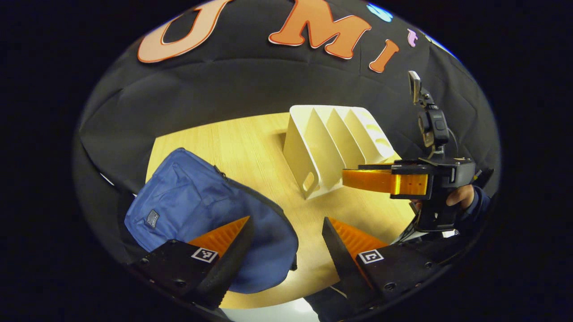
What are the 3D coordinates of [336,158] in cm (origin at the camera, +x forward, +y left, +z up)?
(38.9, -14.6, 1.6)

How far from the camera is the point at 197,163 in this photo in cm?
33.3

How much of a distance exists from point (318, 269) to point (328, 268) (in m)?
0.031

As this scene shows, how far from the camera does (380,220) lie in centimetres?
41.3

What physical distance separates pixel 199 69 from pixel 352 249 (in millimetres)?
598

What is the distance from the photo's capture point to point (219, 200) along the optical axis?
0.316m

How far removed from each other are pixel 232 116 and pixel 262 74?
270 mm

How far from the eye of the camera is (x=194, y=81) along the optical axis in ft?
1.156

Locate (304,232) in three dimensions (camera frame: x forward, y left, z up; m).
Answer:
(0.364, -0.056, -0.224)

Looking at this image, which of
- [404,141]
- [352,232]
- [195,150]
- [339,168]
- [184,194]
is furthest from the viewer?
[404,141]

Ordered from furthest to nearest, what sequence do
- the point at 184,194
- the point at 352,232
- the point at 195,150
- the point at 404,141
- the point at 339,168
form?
the point at 404,141 → the point at 195,150 → the point at 339,168 → the point at 184,194 → the point at 352,232

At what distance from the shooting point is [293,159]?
45.8 cm

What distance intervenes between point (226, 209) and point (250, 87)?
498mm

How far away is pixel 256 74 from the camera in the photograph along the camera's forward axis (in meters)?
0.427

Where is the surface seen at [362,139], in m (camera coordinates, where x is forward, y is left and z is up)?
(0.446, -0.274, 0.096)

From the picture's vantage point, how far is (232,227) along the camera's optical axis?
114mm

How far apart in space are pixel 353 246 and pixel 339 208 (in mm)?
383

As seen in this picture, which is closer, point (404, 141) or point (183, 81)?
point (183, 81)

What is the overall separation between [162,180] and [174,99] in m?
0.353

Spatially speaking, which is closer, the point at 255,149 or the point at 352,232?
the point at 352,232

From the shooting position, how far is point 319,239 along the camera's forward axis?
0.356 metres

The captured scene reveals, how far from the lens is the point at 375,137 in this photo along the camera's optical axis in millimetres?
414
